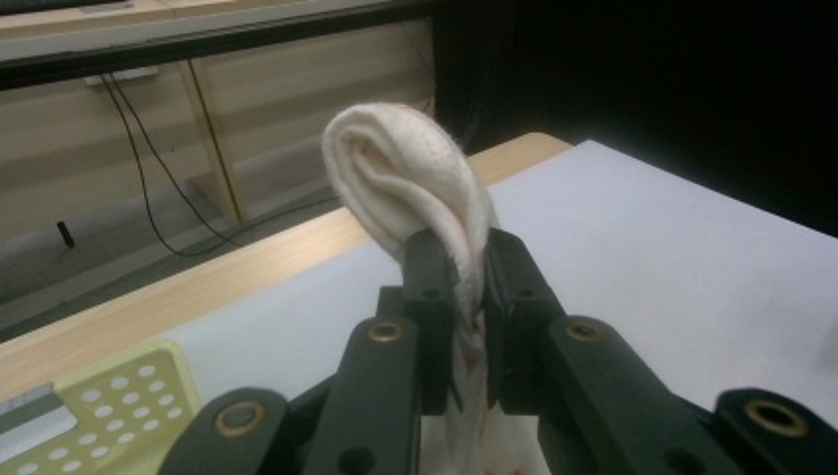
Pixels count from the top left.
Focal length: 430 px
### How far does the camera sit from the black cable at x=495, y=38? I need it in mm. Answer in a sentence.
I'd say 1371 mm.

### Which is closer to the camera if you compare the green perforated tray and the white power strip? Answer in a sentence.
The closer one is the green perforated tray.

